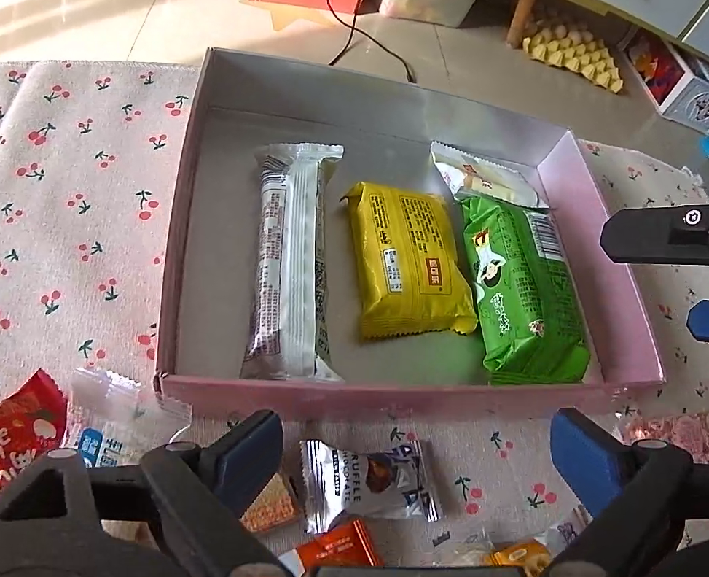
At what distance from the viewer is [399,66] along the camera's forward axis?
0.93 m

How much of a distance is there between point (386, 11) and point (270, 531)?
104.5cm

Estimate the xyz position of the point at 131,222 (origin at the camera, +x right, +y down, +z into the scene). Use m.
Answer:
(-0.113, -0.033, 0.256)

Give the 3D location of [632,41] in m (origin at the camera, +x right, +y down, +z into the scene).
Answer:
(0.760, -0.700, 1.259)

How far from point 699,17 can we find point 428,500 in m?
1.26

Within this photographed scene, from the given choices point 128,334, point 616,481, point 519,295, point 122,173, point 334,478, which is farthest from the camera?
point 122,173

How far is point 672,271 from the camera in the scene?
361 mm

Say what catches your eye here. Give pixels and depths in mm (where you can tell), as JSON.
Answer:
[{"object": "pale pack", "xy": [483, 176], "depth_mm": 306}, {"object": "white bar", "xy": [294, 263], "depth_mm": 230}, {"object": "green pack", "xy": [523, 300], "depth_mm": 245}, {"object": "pink patterned packet", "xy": [676, 431]}, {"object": "silver truffle pack", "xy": [374, 482], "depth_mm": 207}, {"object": "orange candy", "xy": [341, 551], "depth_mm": 191}]

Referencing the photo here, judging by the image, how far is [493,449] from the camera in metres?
0.25

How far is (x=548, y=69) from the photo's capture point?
109.0cm

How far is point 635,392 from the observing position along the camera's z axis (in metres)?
0.25

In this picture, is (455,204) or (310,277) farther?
(455,204)

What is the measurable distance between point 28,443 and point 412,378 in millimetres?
172

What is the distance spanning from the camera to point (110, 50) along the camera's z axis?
76.6 cm

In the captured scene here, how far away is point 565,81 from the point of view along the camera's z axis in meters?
1.09

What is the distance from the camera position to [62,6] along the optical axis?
800 millimetres

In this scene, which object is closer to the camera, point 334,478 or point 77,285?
point 334,478

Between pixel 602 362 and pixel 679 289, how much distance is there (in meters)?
0.12
